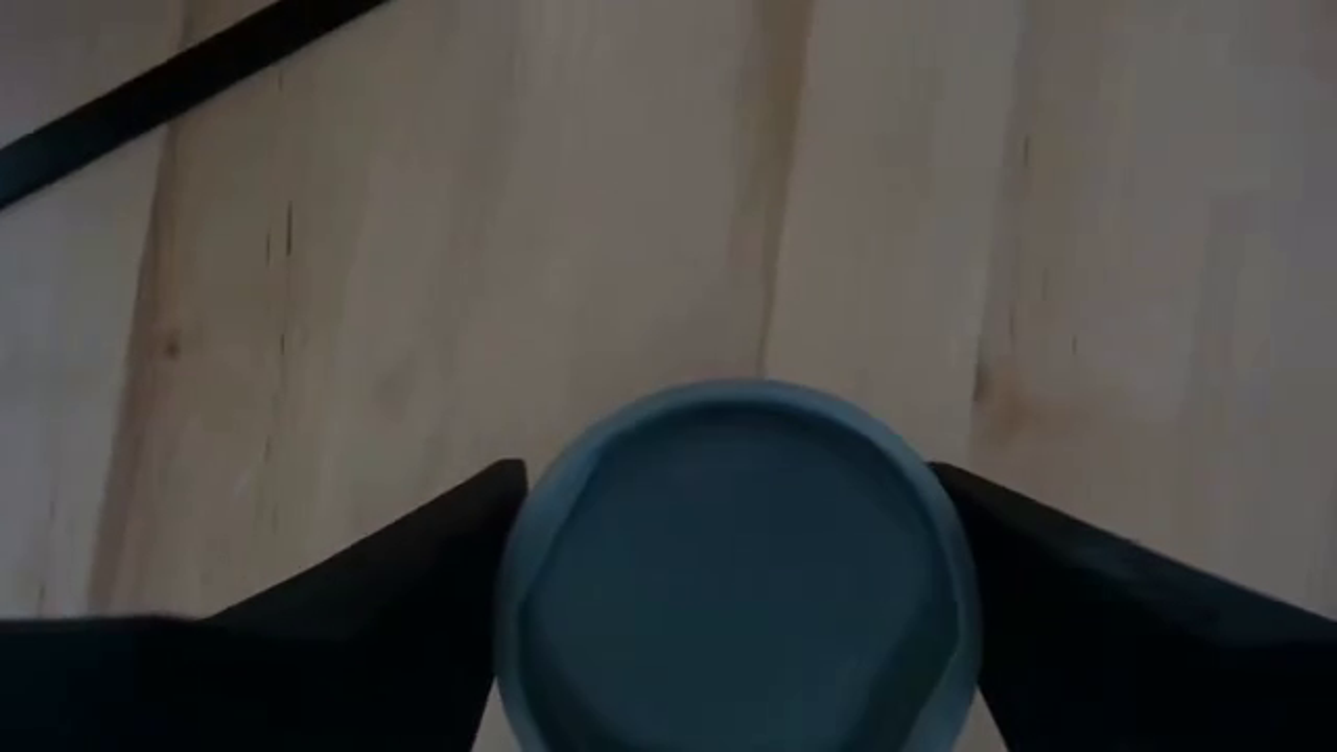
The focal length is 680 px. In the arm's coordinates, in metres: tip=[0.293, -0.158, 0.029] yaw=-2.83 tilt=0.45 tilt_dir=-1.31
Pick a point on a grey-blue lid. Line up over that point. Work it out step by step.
Grey-blue lid: at (736, 562)
Going straight down, the gripper lands at: (735, 500)
Offset right in the picture ≈ -0.001 m
Offset up in the picture ≈ -0.007 m
Picture right, in the arm's axes = (cos(yaw), sin(yaw)) = (cos(-2.83), sin(-2.83)) = (-0.952, -0.307)
Picture up, in the arm's axes = (-sin(yaw), cos(yaw)) = (0.307, -0.952)
Move = offset right × picture right + offset up × picture up = -0.001 × (-0.952, -0.307) + (-0.007) × (0.307, -0.952) = (-0.001, 0.007) m
Goal = tip + move = (0.293, -0.158) + (-0.001, 0.007) = (0.292, -0.151) m
Length of the move = √((-0.001)² + 0.007²) = 0.007 m
Lined up before moving (within 0.02 m)? 0.007 < 0.02, so yes
